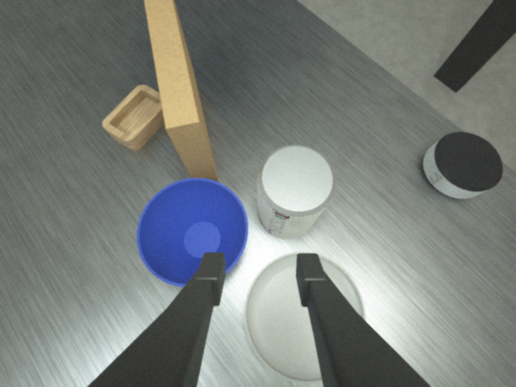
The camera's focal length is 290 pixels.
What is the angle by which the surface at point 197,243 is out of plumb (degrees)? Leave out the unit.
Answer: 90
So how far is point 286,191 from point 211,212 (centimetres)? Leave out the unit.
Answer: 12.4
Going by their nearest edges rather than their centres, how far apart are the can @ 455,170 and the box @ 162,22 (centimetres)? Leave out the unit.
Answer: 27.6
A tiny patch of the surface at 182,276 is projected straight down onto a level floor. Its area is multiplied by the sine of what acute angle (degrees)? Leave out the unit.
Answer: 27
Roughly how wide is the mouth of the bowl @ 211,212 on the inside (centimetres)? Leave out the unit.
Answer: 11.1
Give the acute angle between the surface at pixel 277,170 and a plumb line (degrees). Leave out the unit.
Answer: 90
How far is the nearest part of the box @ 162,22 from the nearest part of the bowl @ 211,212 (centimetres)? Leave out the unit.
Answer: 0.7
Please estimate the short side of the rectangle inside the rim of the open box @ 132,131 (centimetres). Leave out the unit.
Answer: 3.6
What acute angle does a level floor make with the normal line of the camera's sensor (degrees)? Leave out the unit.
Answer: 70
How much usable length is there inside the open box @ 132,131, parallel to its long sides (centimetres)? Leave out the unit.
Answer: 6.7
